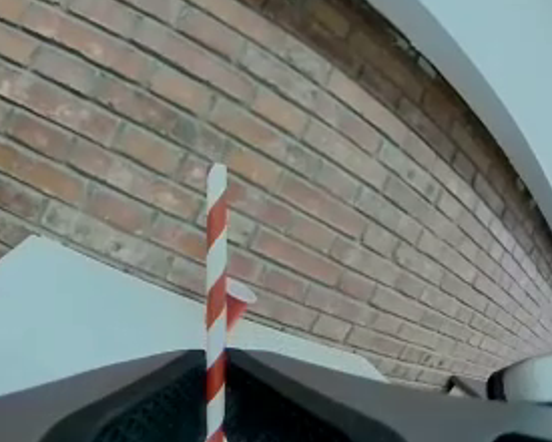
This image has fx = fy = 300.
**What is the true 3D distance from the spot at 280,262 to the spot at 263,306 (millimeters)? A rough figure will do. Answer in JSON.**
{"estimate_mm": 106}

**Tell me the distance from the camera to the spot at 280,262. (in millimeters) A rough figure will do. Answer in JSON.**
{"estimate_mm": 651}

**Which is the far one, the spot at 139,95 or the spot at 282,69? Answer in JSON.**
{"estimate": "spot at 282,69"}

